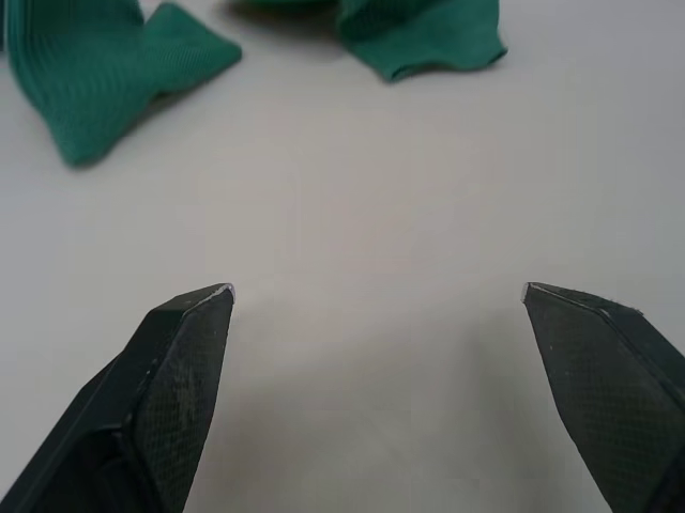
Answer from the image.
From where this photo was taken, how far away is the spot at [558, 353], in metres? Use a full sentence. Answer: The distance between the camera and the spot at [558, 353] comes out to 0.086 m.
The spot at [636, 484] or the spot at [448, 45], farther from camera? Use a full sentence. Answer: In this photo, of the spot at [636, 484] and the spot at [448, 45], the more distant one is the spot at [448, 45].
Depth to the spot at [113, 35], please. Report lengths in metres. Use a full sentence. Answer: The distance between the camera and the spot at [113, 35] comes out to 0.190 m.
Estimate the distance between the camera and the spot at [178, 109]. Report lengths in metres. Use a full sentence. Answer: Relative to the camera, the spot at [178, 109] sits at a depth of 0.196 m.
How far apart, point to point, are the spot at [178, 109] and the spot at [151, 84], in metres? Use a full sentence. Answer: The straight-line distance between the spot at [178, 109] and the spot at [151, 84] is 0.015 m.
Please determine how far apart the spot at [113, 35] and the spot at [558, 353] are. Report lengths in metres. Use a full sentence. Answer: The real-world distance between the spot at [113, 35] and the spot at [558, 353] is approximately 0.218 m.
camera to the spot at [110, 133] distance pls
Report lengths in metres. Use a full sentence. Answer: The spot at [110, 133] has a depth from the camera of 0.177 m.
